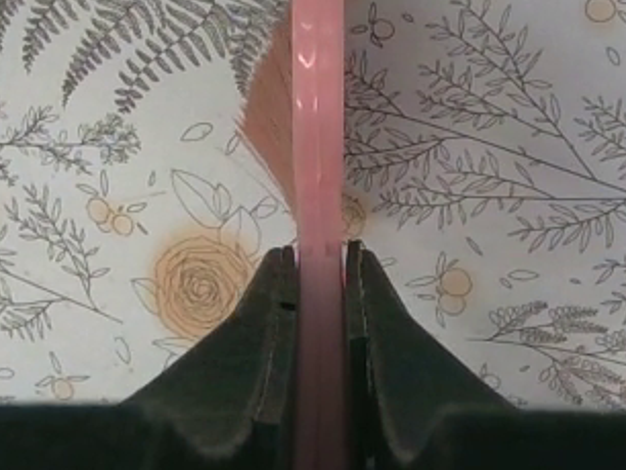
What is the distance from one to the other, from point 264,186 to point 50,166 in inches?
3.21

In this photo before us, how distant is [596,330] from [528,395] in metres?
0.032

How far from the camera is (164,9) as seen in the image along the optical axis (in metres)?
0.263

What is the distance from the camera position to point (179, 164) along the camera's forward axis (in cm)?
27.9

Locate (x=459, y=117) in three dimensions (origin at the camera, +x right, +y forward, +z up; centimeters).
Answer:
(4.6, 24.9, 3.7)

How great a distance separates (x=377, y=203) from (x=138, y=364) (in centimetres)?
11.3

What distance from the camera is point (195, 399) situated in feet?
0.264

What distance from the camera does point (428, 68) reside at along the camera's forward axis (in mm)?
247

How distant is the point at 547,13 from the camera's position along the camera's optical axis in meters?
0.233

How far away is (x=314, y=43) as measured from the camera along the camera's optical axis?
0.462ft

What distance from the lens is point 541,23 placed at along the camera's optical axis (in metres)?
0.234

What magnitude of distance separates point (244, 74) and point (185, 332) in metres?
0.098

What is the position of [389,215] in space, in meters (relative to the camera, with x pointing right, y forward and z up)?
(0.025, 0.265, 0.007)

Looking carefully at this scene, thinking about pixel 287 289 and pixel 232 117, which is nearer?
pixel 287 289

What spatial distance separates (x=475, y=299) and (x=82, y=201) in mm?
143

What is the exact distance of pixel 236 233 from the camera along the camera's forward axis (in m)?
0.281

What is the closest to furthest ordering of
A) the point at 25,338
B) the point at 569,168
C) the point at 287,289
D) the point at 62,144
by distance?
1. the point at 287,289
2. the point at 569,168
3. the point at 62,144
4. the point at 25,338

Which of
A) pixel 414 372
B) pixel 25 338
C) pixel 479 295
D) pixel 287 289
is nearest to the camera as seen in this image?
pixel 414 372

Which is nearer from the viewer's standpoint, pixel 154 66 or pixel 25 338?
pixel 154 66

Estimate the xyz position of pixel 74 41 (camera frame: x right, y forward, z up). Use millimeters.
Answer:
(-82, 275, 67)

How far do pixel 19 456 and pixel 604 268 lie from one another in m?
0.241

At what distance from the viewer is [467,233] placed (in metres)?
0.260
